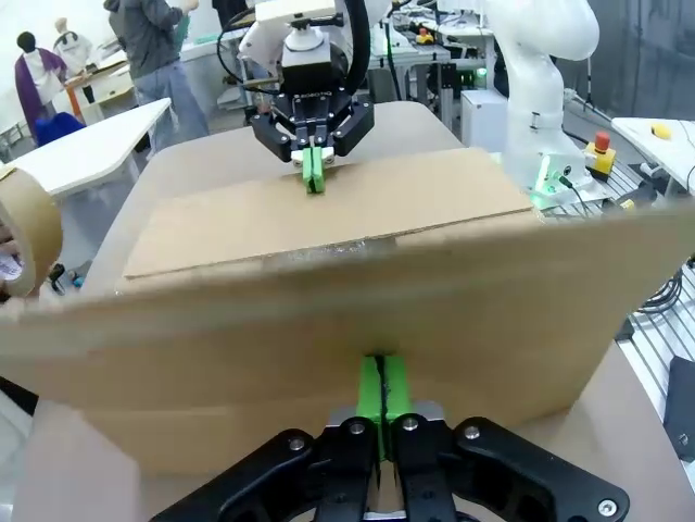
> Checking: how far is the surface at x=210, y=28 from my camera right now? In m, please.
The surface at x=210, y=28 sits about 3.269 metres away.
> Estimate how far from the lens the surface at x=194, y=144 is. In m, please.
Its depth is about 0.776 metres.
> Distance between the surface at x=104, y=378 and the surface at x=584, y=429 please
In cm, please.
The distance is about 32.4 centimetres.
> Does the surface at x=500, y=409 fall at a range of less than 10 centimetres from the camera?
no
